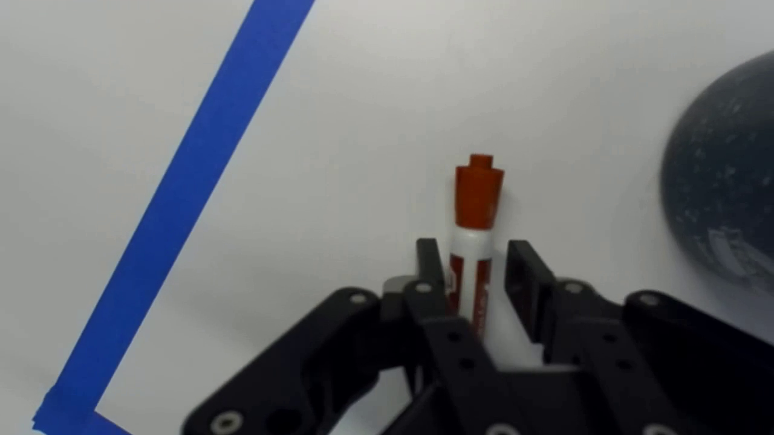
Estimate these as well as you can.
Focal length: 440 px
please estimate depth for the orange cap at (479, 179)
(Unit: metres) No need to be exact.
Close to 0.16 m.
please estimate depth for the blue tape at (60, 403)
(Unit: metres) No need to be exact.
Close to 0.22 m.
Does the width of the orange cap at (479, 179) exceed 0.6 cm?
yes
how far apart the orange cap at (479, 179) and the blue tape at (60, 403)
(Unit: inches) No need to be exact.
approx 9 in
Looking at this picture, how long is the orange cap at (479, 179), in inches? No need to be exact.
Maybe 1 in.
